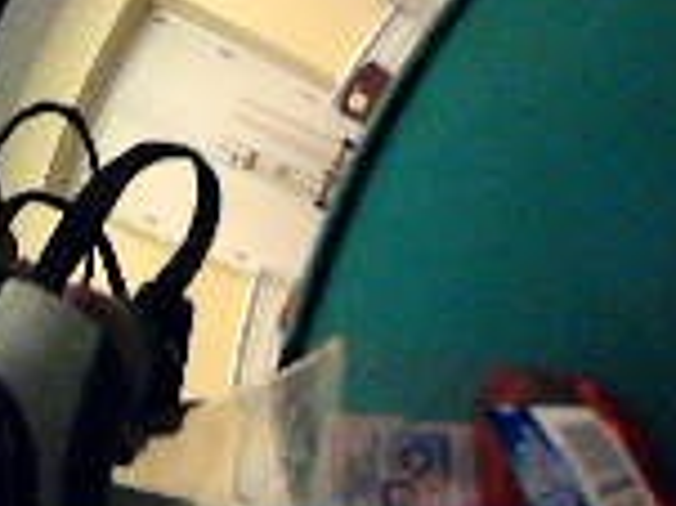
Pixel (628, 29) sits 14.9 cm from the camera.
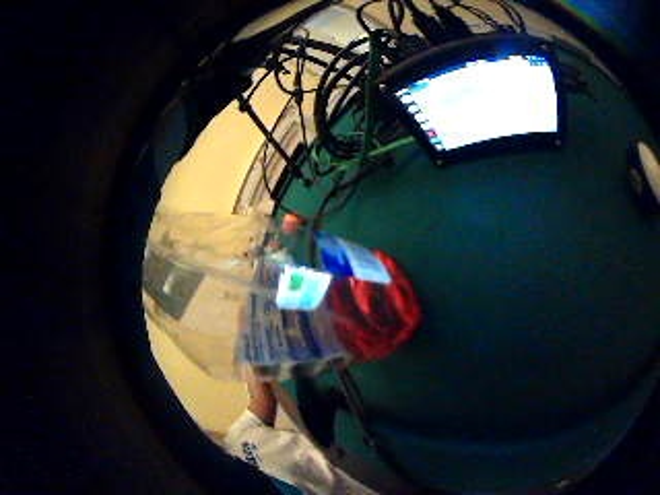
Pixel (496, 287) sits 8.5 cm from the camera.
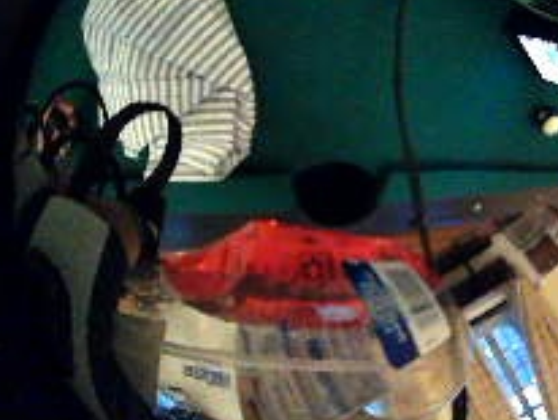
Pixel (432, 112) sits 20.2 cm from the camera.
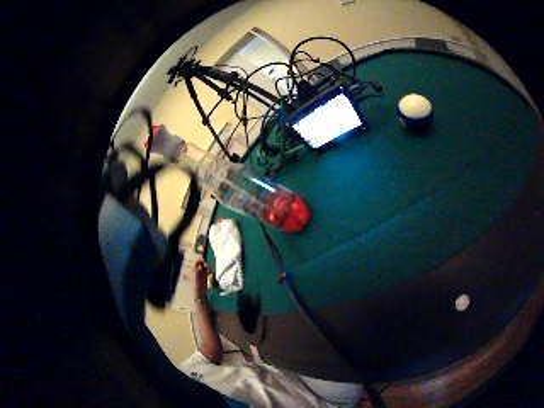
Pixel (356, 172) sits 19.1 cm from the camera.
